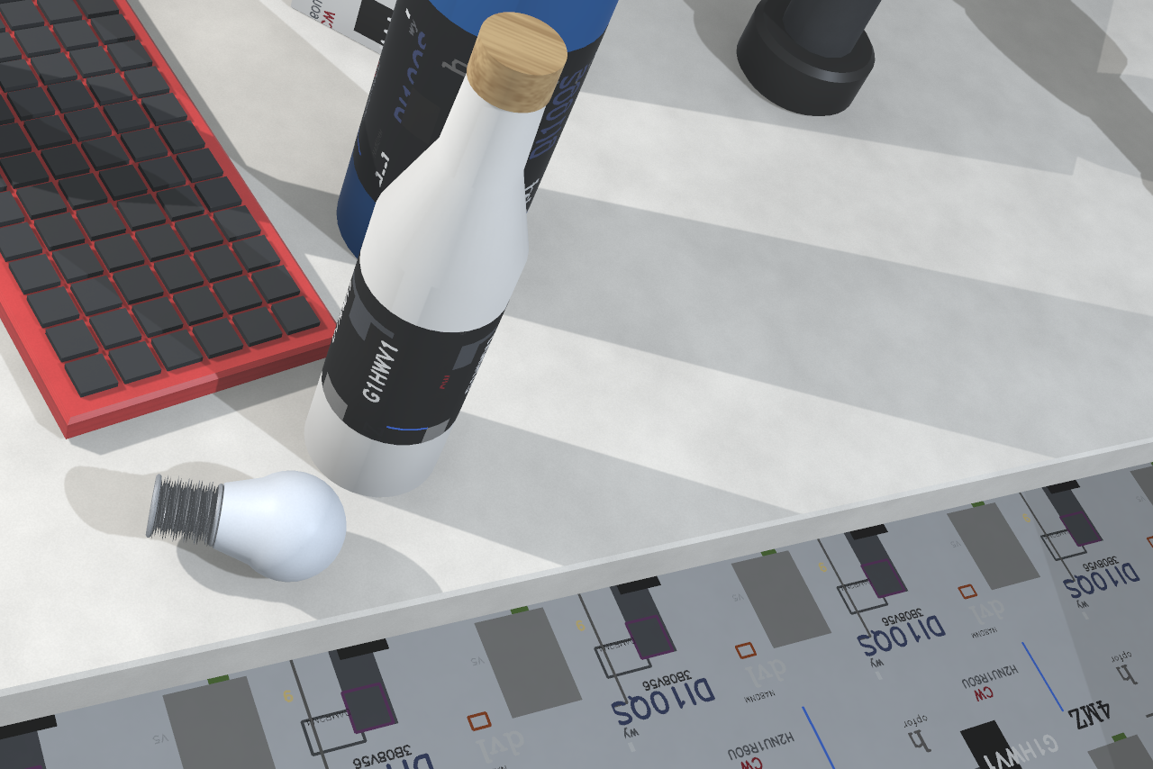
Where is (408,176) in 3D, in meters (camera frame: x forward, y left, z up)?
(0.554, 0.060, 0.075)

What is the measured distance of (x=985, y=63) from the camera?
101.8cm

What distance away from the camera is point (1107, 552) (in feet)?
6.724

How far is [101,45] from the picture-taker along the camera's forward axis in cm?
75.0

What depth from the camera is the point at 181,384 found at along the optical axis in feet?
2.124

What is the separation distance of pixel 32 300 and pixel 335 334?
0.441 feet

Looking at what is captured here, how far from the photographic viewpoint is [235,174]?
72.8 centimetres

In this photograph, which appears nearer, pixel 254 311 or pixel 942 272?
pixel 254 311

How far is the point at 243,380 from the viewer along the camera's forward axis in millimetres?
670

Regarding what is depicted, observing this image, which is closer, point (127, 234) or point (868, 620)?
point (127, 234)

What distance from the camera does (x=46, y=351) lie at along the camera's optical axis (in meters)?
0.635

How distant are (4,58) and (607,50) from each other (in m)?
0.338

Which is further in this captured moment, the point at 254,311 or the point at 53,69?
the point at 53,69

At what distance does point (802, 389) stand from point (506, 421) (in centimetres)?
16.4

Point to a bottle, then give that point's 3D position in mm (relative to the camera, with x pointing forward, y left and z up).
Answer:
(435, 273), at (553, 51, 40)

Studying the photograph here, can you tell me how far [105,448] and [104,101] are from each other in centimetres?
18.6

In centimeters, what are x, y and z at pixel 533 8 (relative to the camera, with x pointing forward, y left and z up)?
(60.8, 1.7, 14.8)

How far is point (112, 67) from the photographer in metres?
0.740
